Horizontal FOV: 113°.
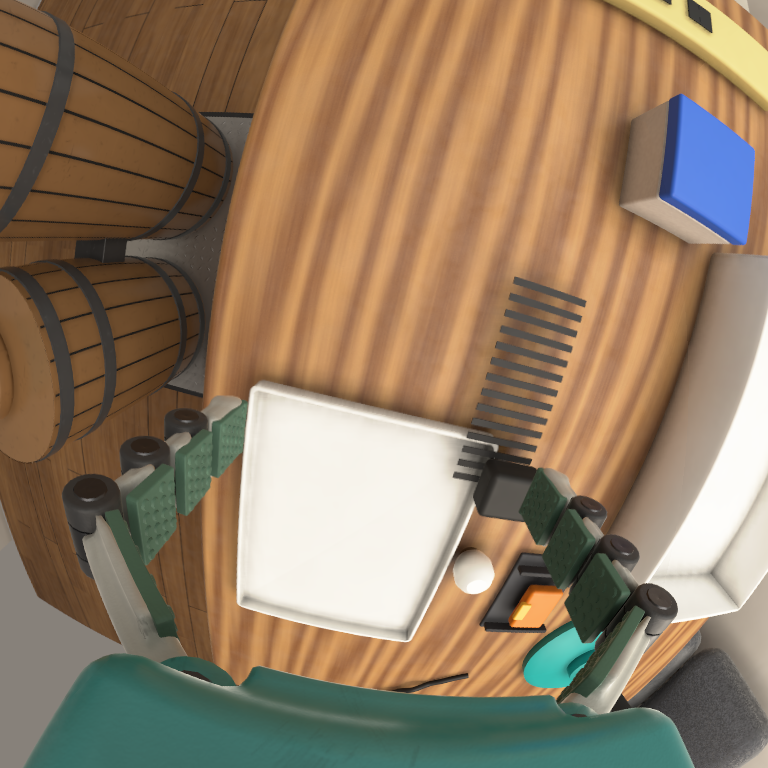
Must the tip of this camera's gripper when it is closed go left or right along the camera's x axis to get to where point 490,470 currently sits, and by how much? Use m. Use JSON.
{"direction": "right", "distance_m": 0.116}

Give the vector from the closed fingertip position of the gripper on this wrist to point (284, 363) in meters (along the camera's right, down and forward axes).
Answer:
(-0.121, -0.054, 0.304)

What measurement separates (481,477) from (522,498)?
0.181ft

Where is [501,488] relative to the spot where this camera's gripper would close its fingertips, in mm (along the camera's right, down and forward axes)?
(126, 85, 256)

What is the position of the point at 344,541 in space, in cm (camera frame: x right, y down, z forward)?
(-5.6, 22.4, 51.8)

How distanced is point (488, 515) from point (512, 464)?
66 millimetres

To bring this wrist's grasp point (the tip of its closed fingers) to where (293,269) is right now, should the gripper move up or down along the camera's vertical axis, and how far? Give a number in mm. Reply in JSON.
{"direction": "up", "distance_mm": 159}

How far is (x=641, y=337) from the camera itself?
16.80 inches

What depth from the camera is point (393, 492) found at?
0.491 m

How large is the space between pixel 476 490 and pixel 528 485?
66 millimetres

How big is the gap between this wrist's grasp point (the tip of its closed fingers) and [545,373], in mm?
320

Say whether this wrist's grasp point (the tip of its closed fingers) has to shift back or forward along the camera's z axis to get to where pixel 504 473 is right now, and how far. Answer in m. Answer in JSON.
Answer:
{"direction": "forward", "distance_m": 0.258}

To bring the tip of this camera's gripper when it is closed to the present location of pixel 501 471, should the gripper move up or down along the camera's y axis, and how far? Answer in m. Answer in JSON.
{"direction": "down", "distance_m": 0.067}

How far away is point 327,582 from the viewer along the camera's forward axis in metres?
0.545

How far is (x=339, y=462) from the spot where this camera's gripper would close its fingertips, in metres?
0.345

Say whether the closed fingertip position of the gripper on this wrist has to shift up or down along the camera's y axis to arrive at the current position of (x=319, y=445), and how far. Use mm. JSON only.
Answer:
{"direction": "down", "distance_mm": 47}

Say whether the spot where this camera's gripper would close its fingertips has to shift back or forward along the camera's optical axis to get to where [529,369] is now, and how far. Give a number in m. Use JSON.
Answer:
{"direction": "forward", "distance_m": 0.262}

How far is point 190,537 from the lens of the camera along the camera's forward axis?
1.432 meters

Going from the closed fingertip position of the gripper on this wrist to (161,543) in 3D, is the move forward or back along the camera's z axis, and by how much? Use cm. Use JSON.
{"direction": "back", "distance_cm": 6.0}

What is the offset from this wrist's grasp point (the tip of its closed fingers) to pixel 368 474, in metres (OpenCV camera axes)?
(-0.022, 0.085, 0.337)
